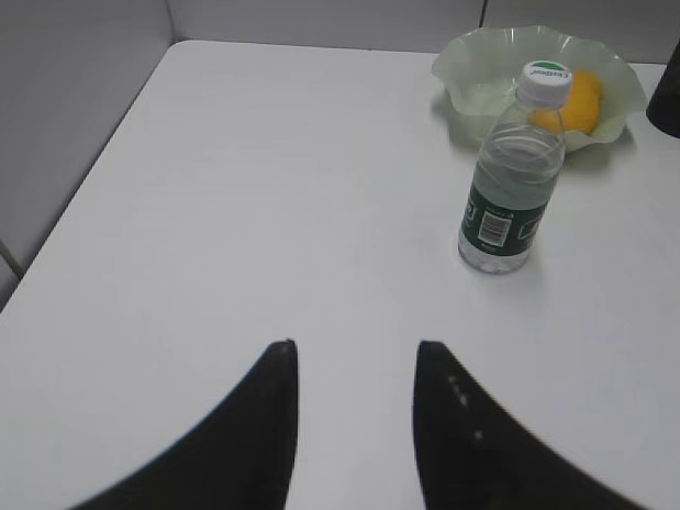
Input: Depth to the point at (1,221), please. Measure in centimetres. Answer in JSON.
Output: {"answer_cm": 42}
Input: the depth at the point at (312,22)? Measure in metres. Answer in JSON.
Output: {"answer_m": 0.68}
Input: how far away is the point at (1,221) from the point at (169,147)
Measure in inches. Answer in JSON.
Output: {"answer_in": 7}
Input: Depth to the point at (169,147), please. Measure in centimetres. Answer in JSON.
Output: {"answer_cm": 56}
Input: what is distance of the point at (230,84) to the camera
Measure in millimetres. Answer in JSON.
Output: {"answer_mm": 640}
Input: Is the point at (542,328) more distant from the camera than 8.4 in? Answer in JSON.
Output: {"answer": true}
